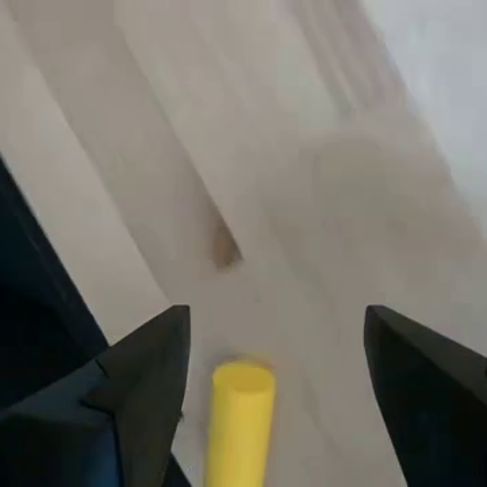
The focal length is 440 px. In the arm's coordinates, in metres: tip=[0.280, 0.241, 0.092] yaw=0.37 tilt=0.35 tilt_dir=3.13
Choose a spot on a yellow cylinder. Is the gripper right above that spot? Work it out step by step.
Yellow cylinder: pixel (241, 420)
Where the gripper would land: (329, 243)
Offset right in the picture: about -0.032 m
Offset up in the picture: about -0.079 m
Picture right, in the arm's axes = (cos(yaw), sin(yaw)) = (cos(0.37), sin(0.37)) = (0.932, 0.362)
Picture up, in the arm's axes = (-sin(yaw), cos(yaw)) = (-0.362, 0.932)
Move = offset right * picture right + offset up * picture up = -0.032 * (0.932, 0.362) + (-0.079) * (-0.362, 0.932) = (-0.001, -0.085) m
New position = tip + move = (0.280, 0.241) + (-0.001, -0.085) = (0.279, 0.156) m
Length of the move = sqrt((-0.001)^2 + (-0.085)^2) = 0.085 m
Lined up (within 0.02 m)? 0.085 >= 0.02, so no
